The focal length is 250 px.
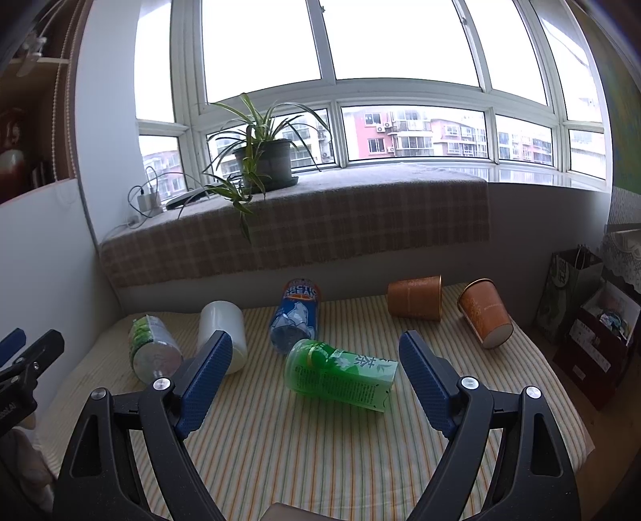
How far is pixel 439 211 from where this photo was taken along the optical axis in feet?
1.335

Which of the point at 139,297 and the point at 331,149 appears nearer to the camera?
the point at 139,297

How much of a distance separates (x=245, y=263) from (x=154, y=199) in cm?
43.7

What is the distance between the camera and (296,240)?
43.7 cm

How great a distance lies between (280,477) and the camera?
16.8cm

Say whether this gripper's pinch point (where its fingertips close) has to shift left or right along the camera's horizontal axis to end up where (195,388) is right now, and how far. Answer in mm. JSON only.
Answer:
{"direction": "left", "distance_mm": 44}

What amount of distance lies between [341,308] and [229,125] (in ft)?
3.343

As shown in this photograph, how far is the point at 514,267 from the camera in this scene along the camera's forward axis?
451 millimetres

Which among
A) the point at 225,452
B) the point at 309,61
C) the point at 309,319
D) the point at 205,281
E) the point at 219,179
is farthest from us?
the point at 309,61

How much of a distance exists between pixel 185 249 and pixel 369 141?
96.1cm

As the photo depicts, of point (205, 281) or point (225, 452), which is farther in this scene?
point (205, 281)

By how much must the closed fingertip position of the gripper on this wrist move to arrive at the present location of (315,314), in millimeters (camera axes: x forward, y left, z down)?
(216, 2, 30)

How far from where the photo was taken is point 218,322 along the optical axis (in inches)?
11.97

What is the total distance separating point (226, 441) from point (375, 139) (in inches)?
47.47

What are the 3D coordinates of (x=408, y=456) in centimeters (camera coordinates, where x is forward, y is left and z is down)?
(17.0, -8.6, 17.7)

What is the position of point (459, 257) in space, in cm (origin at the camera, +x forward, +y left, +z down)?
(44.2, -29.2, -2.0)

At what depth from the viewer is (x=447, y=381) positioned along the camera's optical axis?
0.072 metres

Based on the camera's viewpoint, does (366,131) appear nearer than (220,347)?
No

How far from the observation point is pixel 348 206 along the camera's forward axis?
1.351 ft

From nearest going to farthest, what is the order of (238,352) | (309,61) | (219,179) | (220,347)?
(220,347), (238,352), (219,179), (309,61)

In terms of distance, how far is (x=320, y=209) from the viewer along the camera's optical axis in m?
0.413

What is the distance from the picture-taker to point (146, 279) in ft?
1.568

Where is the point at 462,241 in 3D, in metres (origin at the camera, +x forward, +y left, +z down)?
(0.425, -0.288, -0.051)

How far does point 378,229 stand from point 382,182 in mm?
83

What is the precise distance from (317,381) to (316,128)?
3.586 ft

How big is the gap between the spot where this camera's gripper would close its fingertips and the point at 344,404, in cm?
16.5

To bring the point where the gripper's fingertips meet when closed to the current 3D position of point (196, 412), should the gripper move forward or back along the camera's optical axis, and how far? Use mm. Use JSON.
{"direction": "back", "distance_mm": 59}
